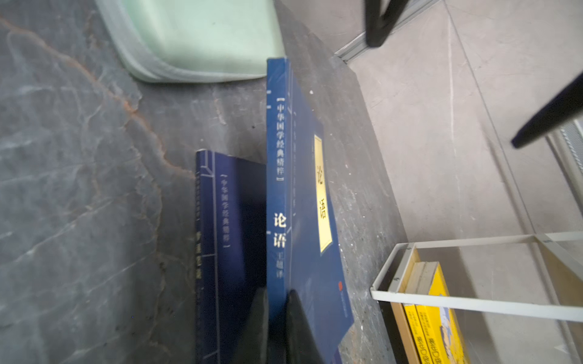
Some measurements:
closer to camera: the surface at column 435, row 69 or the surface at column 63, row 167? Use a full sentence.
In this photo, of the surface at column 435, row 69 and the surface at column 63, row 167, the one closer to the camera is the surface at column 63, row 167.
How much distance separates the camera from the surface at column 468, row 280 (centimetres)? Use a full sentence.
In camera coordinates, the surface at column 468, row 280 has a depth of 48.2 cm.
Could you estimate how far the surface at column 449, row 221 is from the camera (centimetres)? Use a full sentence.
From the lens, the surface at column 449, row 221 is about 49.7 cm away.
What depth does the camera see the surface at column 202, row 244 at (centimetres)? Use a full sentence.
Along the camera's viewing axis, the surface at column 202, row 244 is 12.0 cm out.
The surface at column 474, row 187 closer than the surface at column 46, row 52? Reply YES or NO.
NO
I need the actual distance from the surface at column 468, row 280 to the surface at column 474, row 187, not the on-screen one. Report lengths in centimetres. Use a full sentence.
The distance of the surface at column 468, row 280 from the surface at column 474, row 187 is about 20.6 cm.
